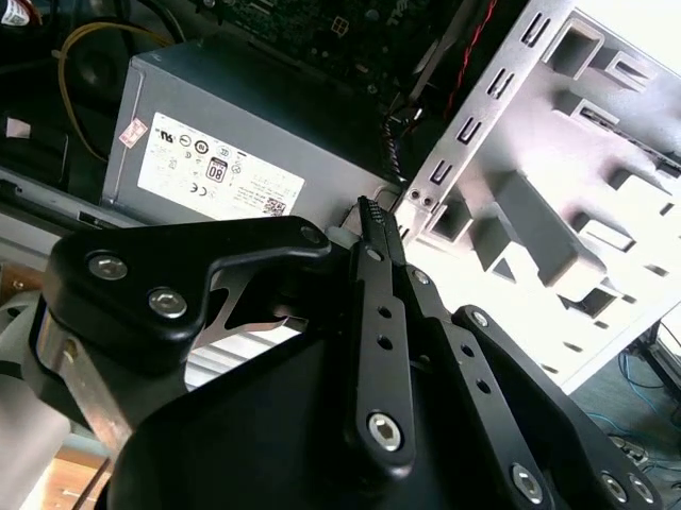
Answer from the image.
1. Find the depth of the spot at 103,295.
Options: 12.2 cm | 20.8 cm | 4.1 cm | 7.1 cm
7.1 cm
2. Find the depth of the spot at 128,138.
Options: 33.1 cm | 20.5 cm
20.5 cm
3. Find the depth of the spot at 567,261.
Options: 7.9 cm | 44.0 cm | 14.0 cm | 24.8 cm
24.8 cm
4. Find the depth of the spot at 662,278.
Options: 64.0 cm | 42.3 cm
42.3 cm
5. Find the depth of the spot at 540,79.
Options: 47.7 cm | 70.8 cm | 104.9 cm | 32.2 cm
32.2 cm
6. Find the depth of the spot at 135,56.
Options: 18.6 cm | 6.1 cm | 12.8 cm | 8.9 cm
18.6 cm
